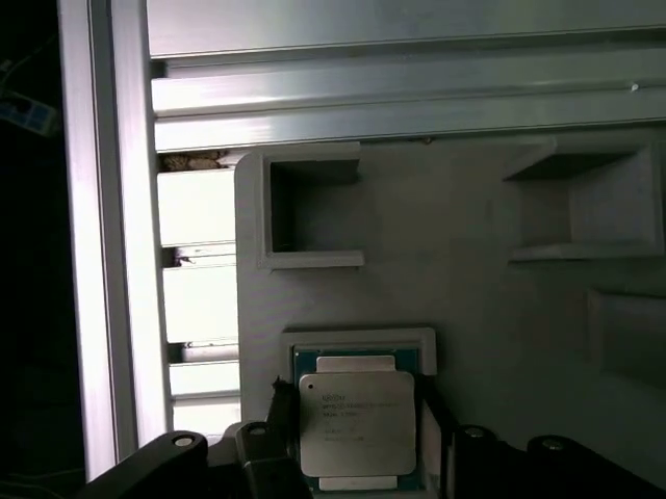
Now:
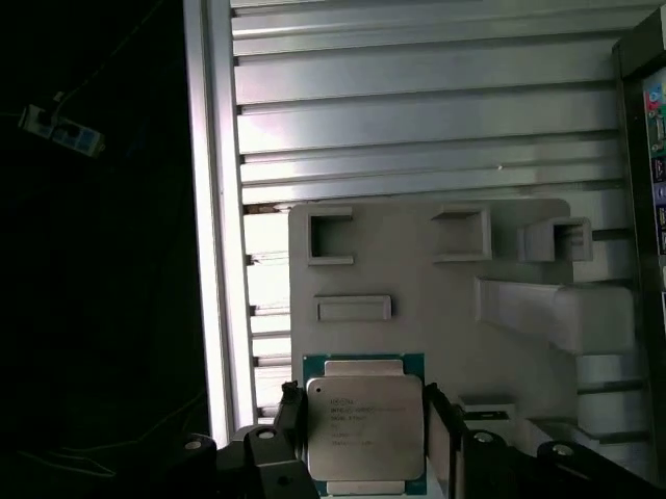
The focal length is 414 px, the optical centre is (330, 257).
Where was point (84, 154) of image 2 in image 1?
[37, 133]
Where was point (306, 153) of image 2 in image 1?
[275, 58]
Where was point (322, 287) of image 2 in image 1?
[301, 308]
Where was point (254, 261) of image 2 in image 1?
[181, 259]
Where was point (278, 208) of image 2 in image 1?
[224, 162]
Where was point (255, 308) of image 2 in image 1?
[179, 345]
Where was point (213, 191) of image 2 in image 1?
[102, 129]
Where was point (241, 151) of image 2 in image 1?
[154, 53]
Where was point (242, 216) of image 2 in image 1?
[156, 176]
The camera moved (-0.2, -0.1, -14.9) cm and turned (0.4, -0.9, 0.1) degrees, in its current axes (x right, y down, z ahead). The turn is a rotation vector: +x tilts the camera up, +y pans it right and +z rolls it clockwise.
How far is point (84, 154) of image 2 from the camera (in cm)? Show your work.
In image 1: (37, 133)
Lens distortion: small
Corrected for the turn = (37, 133) rotated by (-0.4, 0.9, -0.1) degrees = (47, 138)
Parallax in x = 47 − 84 = -37 px
Pixels from centre = 47 − 330 = -283 px
Depth = (focal length × move right − pixels from centre × move ahead) / parallax = (414 × (-0.2) − (-283) × (-14.9)) / (-37) = (-82.8 − 4216.7) / (-37) = -4299.5 / (-37) = 116.2 cm
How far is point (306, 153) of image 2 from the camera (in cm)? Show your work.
In image 1: (275, 58)
Lens distortion: small
Corrected for the turn = (275, 58) rotated by (-0.4, 0.9, -0.1) degrees = (281, 62)
Parallax in y = 62 − 153 = -91 px
Pixels from centre = 62 − 257 = -195 px
Depth = (focal length × move down − pixels from centre × move ahead) / parallax = (414 × (-0.1) − (-195) × (-14.9)) / (-91) = (-41.4 − 2905.5) / (-91) = -2946.9 / (-91) = 32.4 cm
